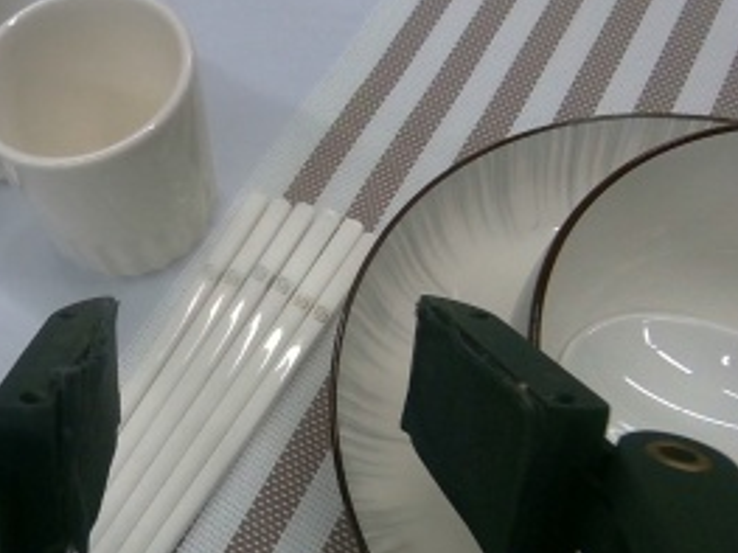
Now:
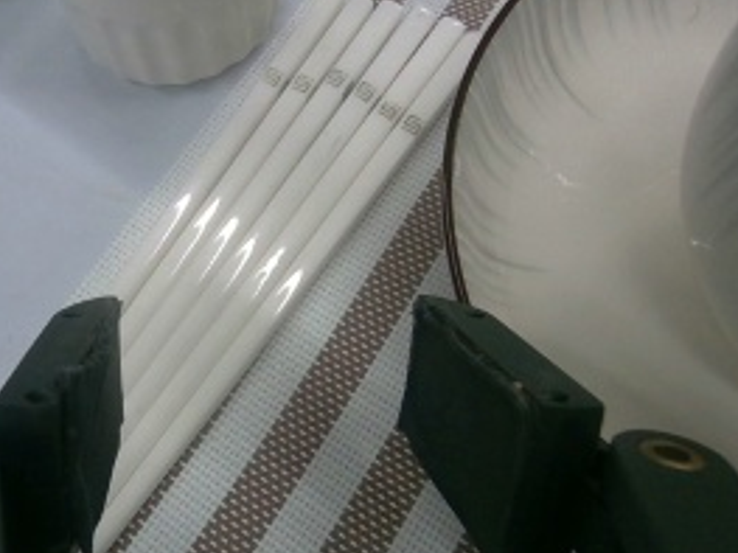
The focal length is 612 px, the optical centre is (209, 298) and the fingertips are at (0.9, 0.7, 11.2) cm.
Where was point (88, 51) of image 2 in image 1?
[56, 245]
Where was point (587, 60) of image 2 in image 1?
[456, 265]
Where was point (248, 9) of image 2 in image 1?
[185, 214]
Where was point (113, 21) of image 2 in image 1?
[72, 223]
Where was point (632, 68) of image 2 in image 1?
[492, 266]
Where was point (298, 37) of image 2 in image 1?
[230, 234]
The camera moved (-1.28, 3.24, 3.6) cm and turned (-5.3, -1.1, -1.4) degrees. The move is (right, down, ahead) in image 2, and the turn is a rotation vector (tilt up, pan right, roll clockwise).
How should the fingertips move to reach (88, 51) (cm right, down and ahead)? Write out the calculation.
Same point in image 1: (56, 245)
Lens distortion: small
Corrected for the turn = (56, 245) rotated by (5.3, 1.1, 1.4) degrees = (69, 184)
Parallax in y = 184 − 51 = 133 px
Pixels from centre = 184 − 298 = -114 px
Depth = (focal length × move down − pixels from centre × move ahead) ÷ parallax = (612 × 3.24 − (-114) × 3.6) ÷ 133 = (1982.88 − (-410.4)) ÷ 133 = 2393.28 ÷ 133 = 18.0 cm
Right of the camera = (x − centre x) × depth ÷ focal length = (88 − 209) × 18.0 ÷ 612 = -3.6 cm
Down from the camera = (y − centre y) × depth ÷ focal length = (51 − 298) × 18.0 ÷ 612 = -7.3 cm
Offset = (right, down, depth) − fingertips = (-3.6, -7.3, 18.0) − (0.9, 0.7, 11.2) = (-4.5, -8.0, 6.8) cm
Between the fingers? no
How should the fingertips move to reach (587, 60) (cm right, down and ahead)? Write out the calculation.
Same point in image 1: (456, 265)
Lens distortion: small
Corrected for the turn = (456, 265) rotated by (5.3, 1.1, 1.4) degrees = (474, 214)
Parallax in y = 214 − 60 = 154 px
Pixels from centre = 214 − 298 = -84 px
Depth = (focal length × move down − pixels from centre × move ahead) ÷ parallax = (612 × 3.24 − (-84) × 3.6) ÷ 154 = (1982.88 − (-302.4)) ÷ 154 = 2285.28 ÷ 154 = 14.8 cm
Right of the camera = (x − centre x) × depth ÷ focal length = (587 − 209) × 14.8 ÷ 612 = 9.1 cm
Down from the camera = (y − centre y) × depth ÷ focal length = (60 − 298) × 14.8 ÷ 612 = -5.8 cm
Offset = (right, down, depth) − fingertips = (9.1, -5.8, 14.8) − (0.9, 0.7, 11.2) = (8.2, -6.5, 3.6) cm
Between the fingers? no
